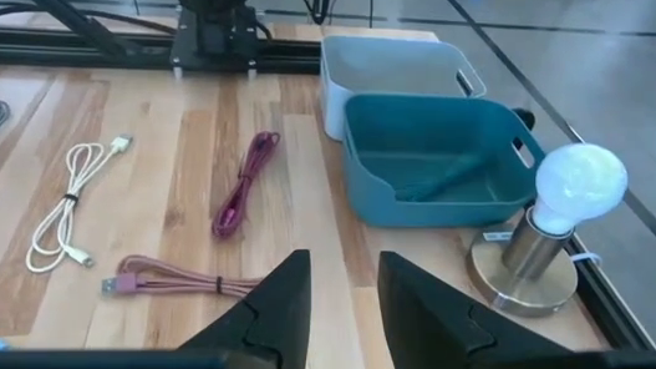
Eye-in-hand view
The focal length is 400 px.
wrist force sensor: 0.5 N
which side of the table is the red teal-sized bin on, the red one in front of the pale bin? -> No red bin there, it's teal
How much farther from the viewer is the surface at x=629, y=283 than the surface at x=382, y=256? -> Depth difference is 148.2 cm.
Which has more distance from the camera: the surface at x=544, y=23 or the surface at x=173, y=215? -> Probably the surface at x=544, y=23.
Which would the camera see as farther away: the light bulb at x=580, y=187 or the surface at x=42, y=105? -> The surface at x=42, y=105 sits farther back.
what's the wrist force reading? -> 0.5 N
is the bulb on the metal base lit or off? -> Lit
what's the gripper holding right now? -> Nothing, the jaws are empty
